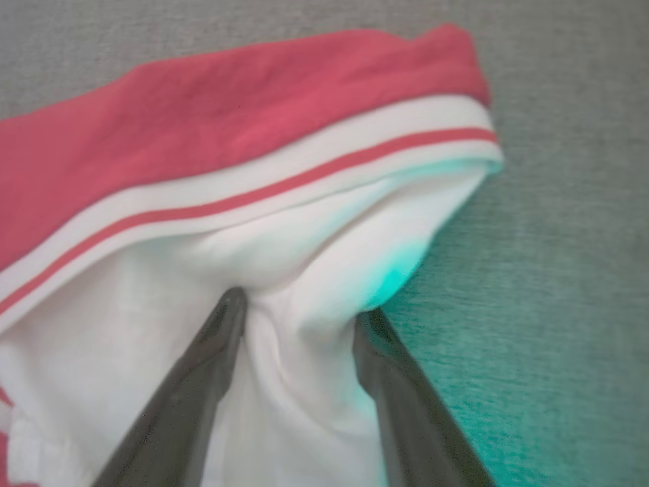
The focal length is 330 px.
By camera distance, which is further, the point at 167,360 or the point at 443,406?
the point at 167,360

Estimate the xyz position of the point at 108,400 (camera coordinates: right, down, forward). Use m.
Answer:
(-0.063, 0.046, 0.088)

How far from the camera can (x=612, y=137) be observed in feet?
0.332

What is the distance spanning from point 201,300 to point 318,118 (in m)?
0.065

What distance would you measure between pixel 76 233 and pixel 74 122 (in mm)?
42

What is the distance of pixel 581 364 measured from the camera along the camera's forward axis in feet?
0.293

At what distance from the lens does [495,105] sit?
0.348 ft

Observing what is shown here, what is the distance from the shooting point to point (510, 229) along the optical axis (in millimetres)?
98

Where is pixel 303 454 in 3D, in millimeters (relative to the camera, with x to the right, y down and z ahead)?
(-6, 59, 88)

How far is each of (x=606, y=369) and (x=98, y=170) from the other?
15.4cm

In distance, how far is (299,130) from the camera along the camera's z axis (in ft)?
0.335

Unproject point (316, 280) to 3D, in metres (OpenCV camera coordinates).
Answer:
(-0.002, 0.010, 0.092)

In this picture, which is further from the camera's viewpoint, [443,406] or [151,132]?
[151,132]

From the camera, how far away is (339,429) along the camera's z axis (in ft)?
0.287

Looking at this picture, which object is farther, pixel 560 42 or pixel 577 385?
pixel 560 42

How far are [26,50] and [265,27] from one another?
0.108m

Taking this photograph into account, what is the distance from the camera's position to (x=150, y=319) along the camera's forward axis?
9.4 cm

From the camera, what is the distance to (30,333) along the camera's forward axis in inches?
3.57

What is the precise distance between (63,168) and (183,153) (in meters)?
0.040

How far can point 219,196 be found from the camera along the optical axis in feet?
0.325

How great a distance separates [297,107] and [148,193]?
52 millimetres
